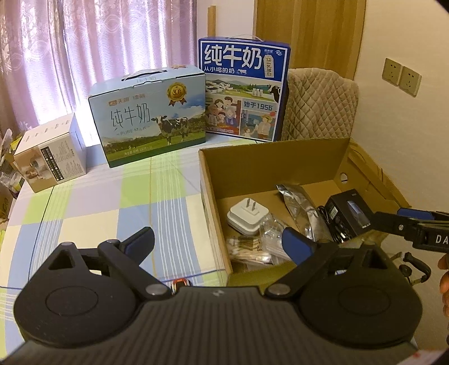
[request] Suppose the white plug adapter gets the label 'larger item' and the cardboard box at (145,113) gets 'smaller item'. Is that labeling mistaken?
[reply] Yes.
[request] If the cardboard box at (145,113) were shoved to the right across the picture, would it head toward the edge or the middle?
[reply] The middle.
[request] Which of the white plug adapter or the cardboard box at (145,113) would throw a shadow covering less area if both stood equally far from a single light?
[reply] The white plug adapter.
